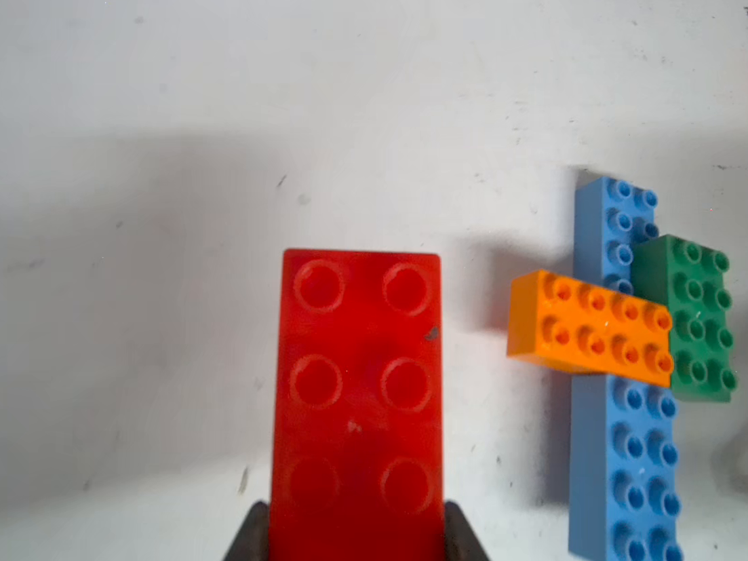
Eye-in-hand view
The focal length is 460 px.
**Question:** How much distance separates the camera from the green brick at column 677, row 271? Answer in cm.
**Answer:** 20.0 centimeters

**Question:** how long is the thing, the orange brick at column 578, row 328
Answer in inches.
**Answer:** 2.6 inches

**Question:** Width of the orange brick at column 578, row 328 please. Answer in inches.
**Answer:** 1.3 inches

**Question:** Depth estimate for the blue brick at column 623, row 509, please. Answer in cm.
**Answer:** 16.5 centimeters

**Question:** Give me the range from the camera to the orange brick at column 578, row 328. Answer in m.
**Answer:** 0.179 meters

